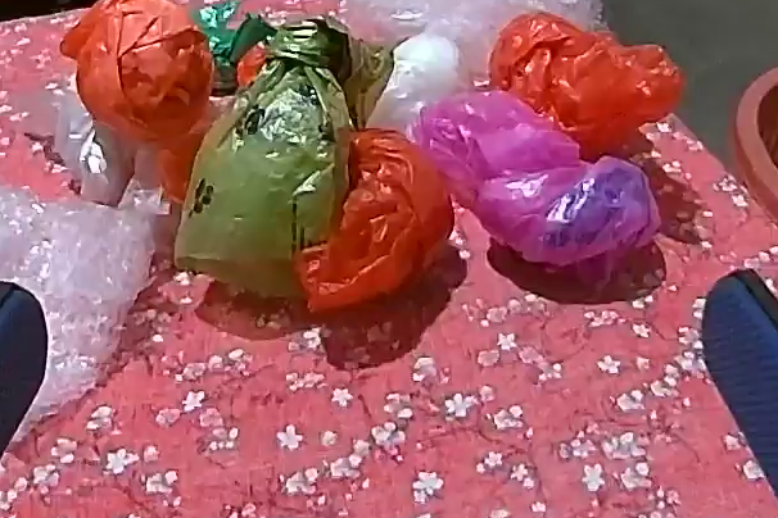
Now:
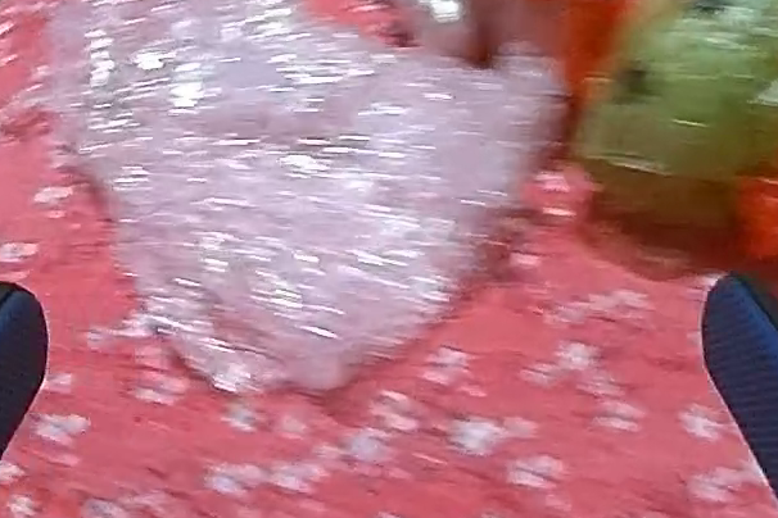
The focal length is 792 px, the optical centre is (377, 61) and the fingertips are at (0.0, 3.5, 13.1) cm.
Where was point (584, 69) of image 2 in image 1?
[177, 192]
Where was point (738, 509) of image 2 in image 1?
[320, 498]
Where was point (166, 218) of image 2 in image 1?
out of view
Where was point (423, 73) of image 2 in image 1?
[64, 215]
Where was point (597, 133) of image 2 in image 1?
[183, 239]
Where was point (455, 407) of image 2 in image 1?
[105, 445]
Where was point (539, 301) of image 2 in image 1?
[167, 366]
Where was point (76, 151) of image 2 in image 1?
out of view
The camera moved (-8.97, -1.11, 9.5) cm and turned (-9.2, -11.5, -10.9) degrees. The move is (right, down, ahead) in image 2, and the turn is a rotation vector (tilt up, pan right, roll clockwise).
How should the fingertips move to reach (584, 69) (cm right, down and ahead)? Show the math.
In image 1: (177, 192)
Lens distortion: small
Without the rotation = (177, 192) rotated by (9.2, 11.5, 10.9) degrees = (332, 38)
Parallax in x = 332 - 584 = -252 px
Pixels from centre = 332 - 377 = -45 px
Depth = (focal length * move right - pixels from centre * move ahead) / parallax = (792 * (-8.97) - (-45) * 9.5) / (-252) = (-7104.24 - (-427.5)) / (-252) = -6676.74 / (-252) = 26.5 cm
Right of the camera ≈ 7.1 cm
Down from the camera ≈ 0.3 cm
From the fingertips = (right, down, depth) - fingertips = (7.1, 0.3, 26.5) - (0.0, 3.5, 13.1) = (7.1, -3.2, 13.4) cm
Is that point where the fingertips would close? no
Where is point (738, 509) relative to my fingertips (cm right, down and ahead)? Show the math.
In image 1: (320, 498)
Lens distortion: too large to triangulate
Depth ≈ 16.3 cm
Right of the camera ≈ 9.2 cm
Down from the camera ≈ 11.4 cm
From the fingertips = (right, down, depth) - fingertips = (9.2, 11.4, 16.3) - (0.0, 3.5, 13.1) = (9.2, 7.9, 3.2) cm
Is that point where the fingertips would close? no
